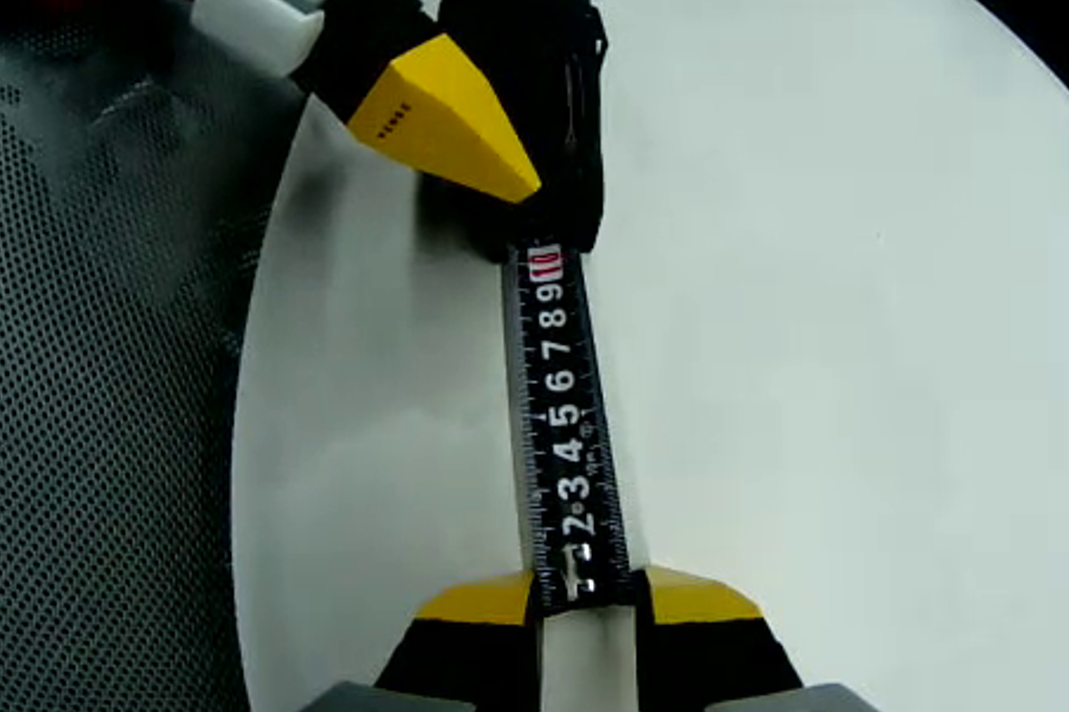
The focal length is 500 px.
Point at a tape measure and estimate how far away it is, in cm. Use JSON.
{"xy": [564, 460], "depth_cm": 12.9}
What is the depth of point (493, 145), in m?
0.112
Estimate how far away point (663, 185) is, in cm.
17.9
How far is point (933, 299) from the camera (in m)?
0.153
